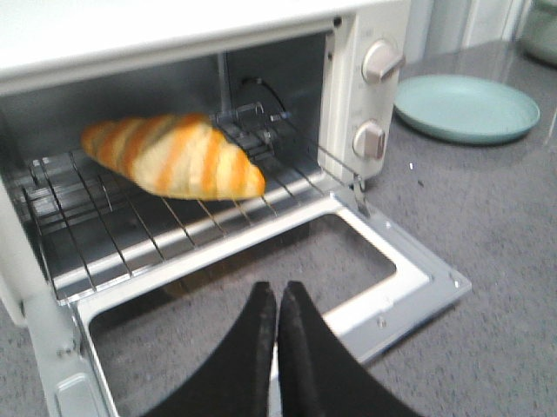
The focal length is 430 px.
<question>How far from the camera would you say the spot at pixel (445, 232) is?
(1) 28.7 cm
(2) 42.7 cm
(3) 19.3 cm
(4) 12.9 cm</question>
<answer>2</answer>
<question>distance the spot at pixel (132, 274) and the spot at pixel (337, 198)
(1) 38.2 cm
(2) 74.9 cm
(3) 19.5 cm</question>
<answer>3</answer>
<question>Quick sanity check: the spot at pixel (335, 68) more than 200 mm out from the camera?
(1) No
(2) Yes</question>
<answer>2</answer>
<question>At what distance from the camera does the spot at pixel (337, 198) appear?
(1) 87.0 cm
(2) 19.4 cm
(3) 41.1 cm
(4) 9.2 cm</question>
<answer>3</answer>
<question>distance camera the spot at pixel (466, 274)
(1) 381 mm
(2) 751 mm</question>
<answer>1</answer>
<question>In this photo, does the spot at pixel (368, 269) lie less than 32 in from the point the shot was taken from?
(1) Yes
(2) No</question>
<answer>1</answer>
